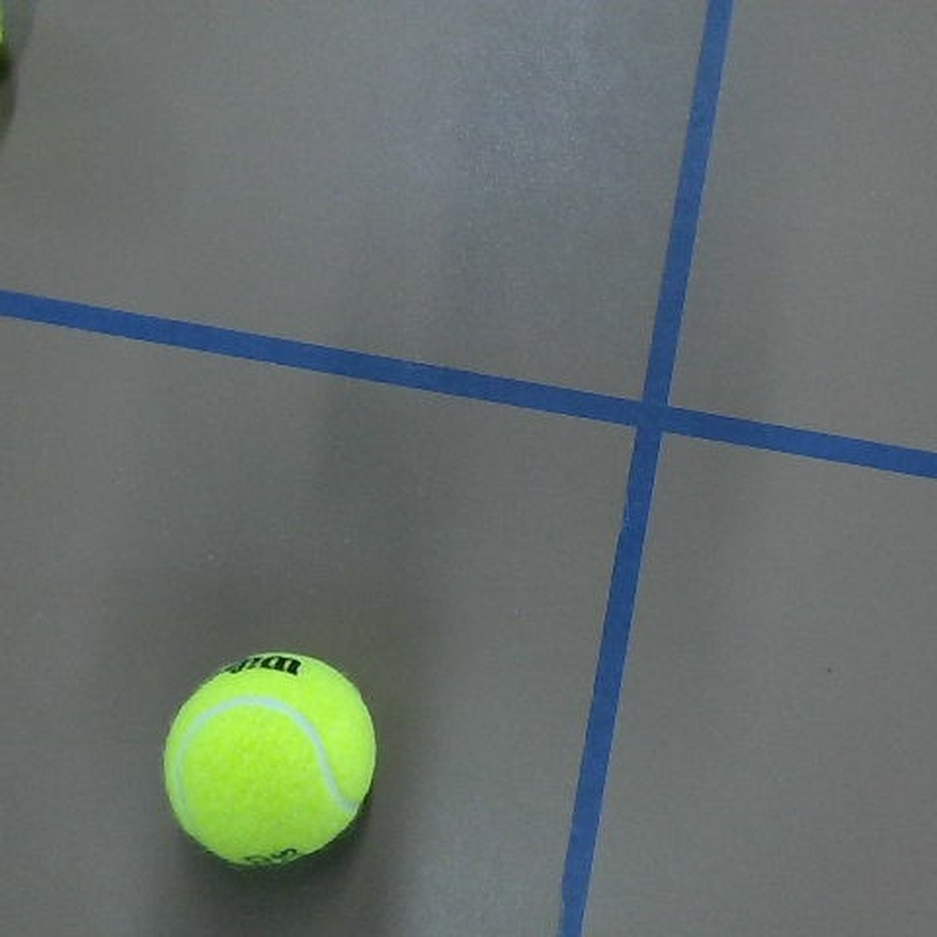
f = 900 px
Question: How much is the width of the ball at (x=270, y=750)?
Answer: roughly 2.7 in

